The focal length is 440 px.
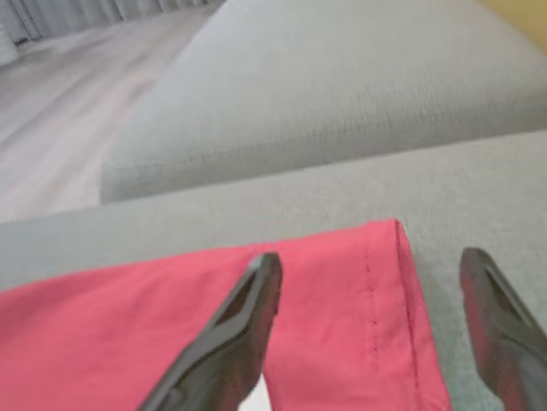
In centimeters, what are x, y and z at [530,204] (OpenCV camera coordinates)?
(13.5, -0.1, 21.2)

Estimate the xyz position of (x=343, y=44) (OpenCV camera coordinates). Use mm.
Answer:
(89, -206, 567)

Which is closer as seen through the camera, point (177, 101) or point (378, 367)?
point (378, 367)

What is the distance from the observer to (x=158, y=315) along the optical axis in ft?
0.62

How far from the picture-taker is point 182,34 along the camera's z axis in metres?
2.70

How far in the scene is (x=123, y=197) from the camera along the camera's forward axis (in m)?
0.51

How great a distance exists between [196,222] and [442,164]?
16.1cm

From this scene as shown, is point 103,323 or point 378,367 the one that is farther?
point 103,323

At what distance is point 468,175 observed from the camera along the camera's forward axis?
10.02 inches

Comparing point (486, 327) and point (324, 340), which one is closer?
point (486, 327)

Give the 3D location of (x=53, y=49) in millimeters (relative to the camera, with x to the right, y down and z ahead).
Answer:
(-1401, -1004, 3210)

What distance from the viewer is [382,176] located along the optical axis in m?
0.28

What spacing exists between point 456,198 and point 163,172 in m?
0.34

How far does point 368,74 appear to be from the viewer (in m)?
0.49

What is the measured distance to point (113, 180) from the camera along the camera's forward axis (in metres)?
0.51

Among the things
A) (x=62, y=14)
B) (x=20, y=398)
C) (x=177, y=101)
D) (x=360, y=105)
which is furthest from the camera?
(x=62, y=14)

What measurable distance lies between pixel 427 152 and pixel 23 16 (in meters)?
4.03

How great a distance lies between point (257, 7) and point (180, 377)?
91.9cm

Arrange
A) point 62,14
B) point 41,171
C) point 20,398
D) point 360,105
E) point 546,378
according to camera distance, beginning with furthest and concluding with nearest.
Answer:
1. point 62,14
2. point 41,171
3. point 360,105
4. point 20,398
5. point 546,378

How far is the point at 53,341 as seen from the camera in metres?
0.20

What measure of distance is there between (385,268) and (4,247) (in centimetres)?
28.6

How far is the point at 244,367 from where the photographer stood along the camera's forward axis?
0.08 metres

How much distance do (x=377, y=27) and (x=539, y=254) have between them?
50.1 centimetres
